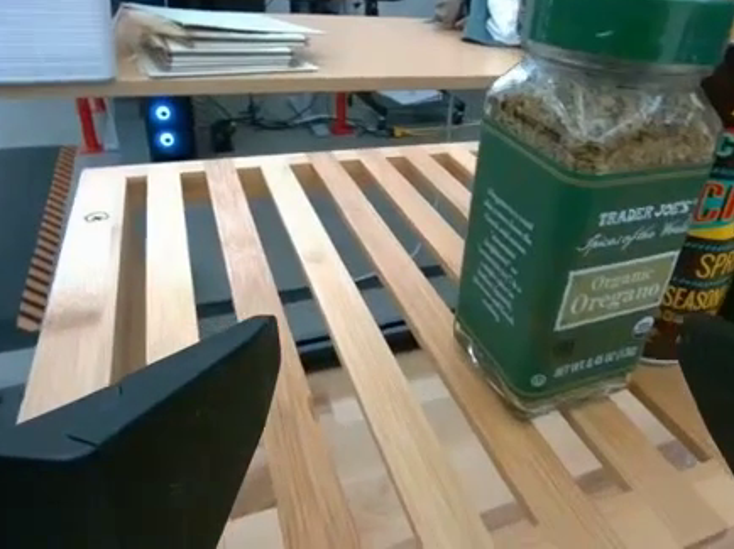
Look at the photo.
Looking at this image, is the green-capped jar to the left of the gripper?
no

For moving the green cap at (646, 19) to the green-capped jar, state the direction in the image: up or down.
down

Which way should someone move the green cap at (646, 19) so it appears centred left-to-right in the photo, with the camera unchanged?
left

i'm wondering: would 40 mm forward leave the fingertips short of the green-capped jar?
no

